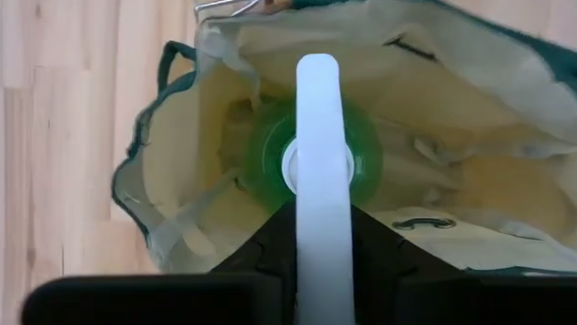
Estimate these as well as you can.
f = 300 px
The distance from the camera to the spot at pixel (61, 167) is 0.253 m.
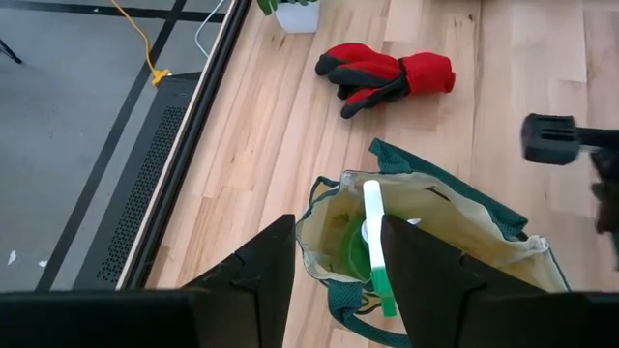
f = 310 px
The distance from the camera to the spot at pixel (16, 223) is 1.437 m.
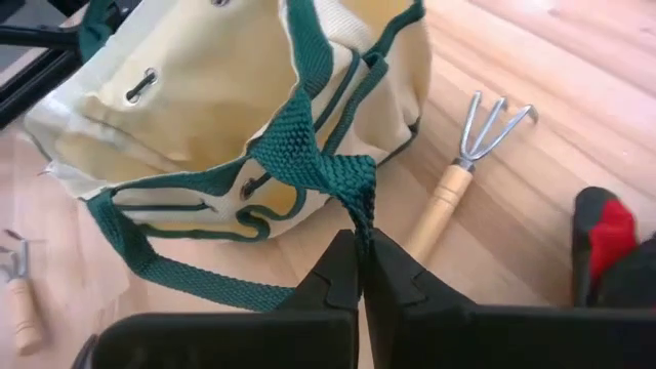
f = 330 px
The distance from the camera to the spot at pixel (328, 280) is 0.069 m.
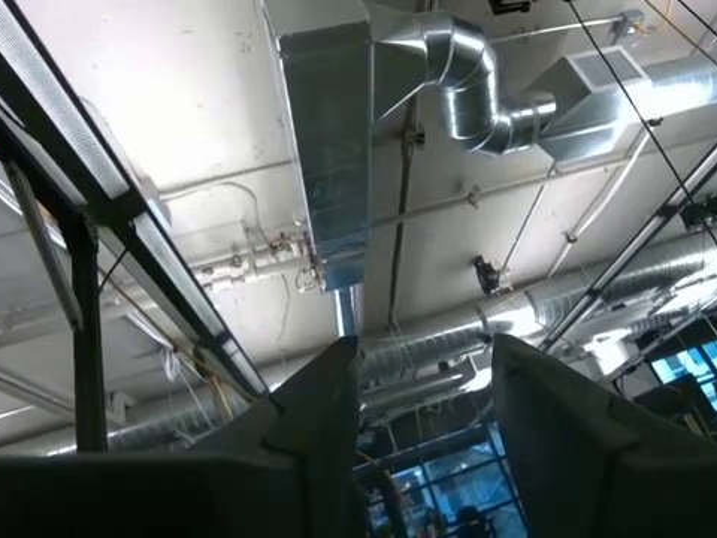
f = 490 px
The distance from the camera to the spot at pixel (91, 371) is 0.838 m.
